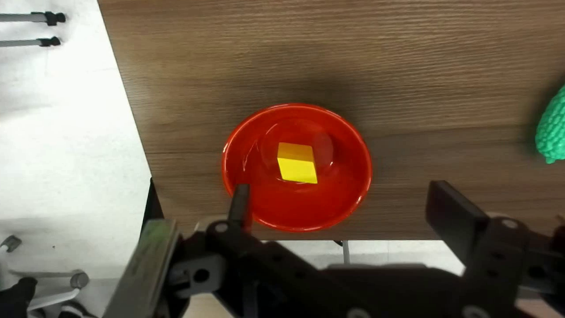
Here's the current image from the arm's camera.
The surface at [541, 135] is 29 millimetres above the table.
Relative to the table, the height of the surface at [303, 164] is 47 millimetres.
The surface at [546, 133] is 31 millimetres above the table.
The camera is 348 millimetres above the table.
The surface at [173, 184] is 0 millimetres above the table.
